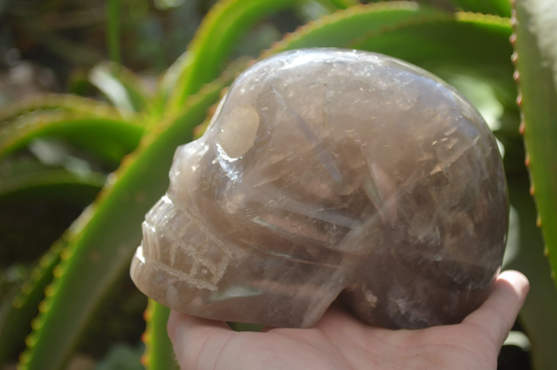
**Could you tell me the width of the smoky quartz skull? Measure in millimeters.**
About 117 mm

